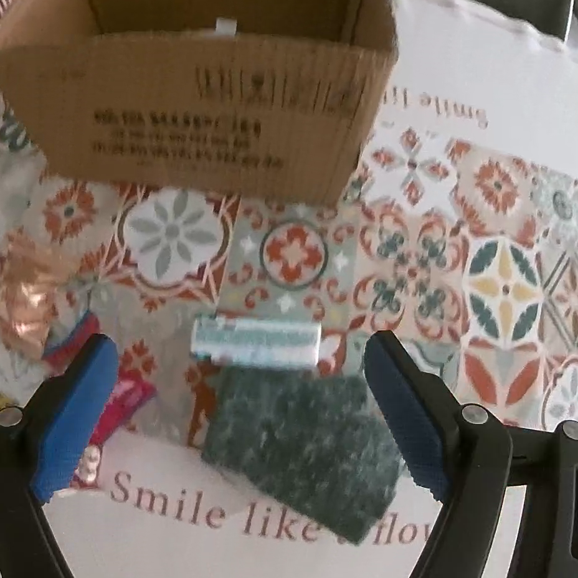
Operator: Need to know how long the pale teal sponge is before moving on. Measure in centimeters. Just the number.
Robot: 7.2
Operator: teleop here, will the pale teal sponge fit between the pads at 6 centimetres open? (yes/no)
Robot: yes
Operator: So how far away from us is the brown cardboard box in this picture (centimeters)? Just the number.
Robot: 20.1
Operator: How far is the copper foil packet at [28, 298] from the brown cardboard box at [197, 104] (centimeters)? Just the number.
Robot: 17.6
